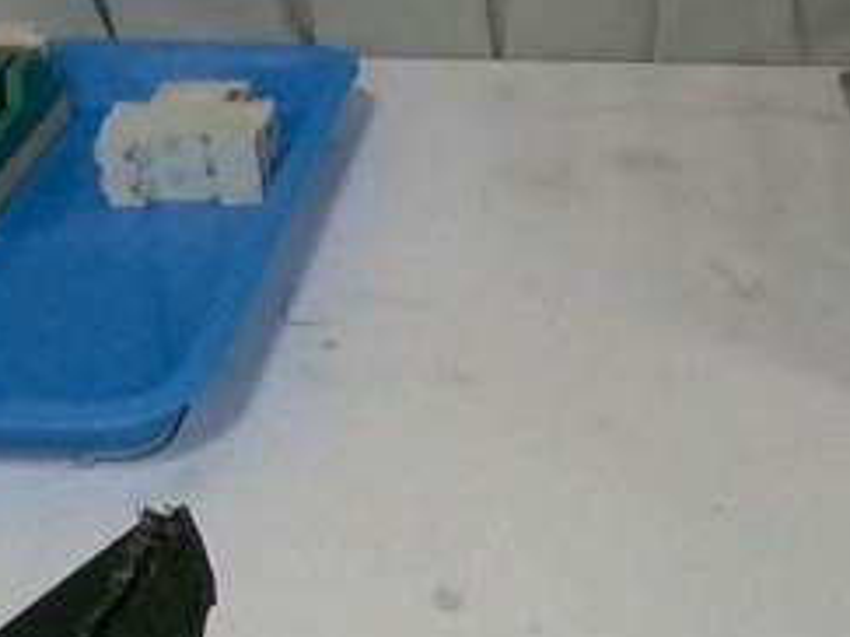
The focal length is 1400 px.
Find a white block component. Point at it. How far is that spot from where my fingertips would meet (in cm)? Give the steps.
Where the fingertips would meet: pixel (748, 528), depth ≈ 10.2 cm
White block component: pixel (201, 141), depth ≈ 64.9 cm
Ahead = object depth - fingertip depth = 64.9 - 10.2 = 54.7 cm
Right of the fingertips ≈ -20.6 cm
Down from the fingertips ≈ -6.4 cm
Distance = √(ahead² + right² + down²) = √(54.7² + (-20.6)² + (-6.4)²) = 58.8 cm
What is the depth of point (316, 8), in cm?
74.0
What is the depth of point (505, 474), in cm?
49.2
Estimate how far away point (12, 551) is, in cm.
46.0
